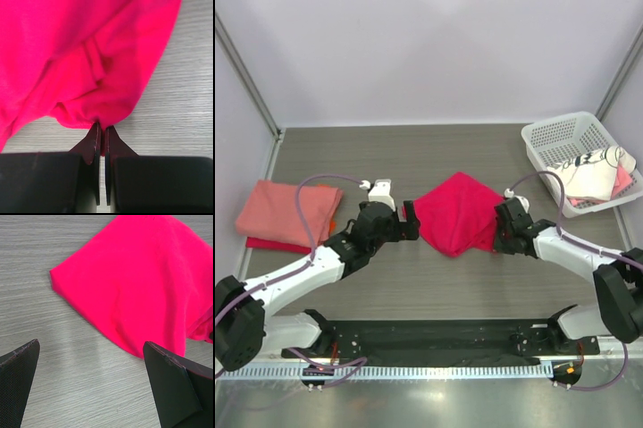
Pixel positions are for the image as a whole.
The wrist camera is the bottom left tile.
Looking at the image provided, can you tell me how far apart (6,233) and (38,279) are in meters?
0.079

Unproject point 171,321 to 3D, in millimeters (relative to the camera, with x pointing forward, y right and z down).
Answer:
(269, 97, 0)

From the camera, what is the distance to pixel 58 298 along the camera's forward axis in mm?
256

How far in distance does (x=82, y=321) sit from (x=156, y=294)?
0.407ft

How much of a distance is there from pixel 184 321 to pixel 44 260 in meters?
0.229

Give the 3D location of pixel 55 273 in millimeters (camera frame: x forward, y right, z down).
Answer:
(236, -71, -67)

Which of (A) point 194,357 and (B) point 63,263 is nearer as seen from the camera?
(B) point 63,263

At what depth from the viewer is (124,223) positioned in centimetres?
29.4

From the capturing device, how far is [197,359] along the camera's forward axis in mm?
331

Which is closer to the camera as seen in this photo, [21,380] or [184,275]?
[21,380]

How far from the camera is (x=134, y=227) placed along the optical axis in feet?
0.968

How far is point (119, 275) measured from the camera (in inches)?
10.68

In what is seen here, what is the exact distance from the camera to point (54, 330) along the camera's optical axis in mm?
248

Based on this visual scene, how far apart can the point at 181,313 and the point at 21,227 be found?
0.272 meters

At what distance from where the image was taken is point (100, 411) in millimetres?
255

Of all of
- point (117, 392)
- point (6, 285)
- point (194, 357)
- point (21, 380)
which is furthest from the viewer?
point (194, 357)

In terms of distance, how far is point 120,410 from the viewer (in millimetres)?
266

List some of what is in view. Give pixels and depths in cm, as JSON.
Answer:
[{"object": "table", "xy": [8, 281], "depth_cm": 23.5}]
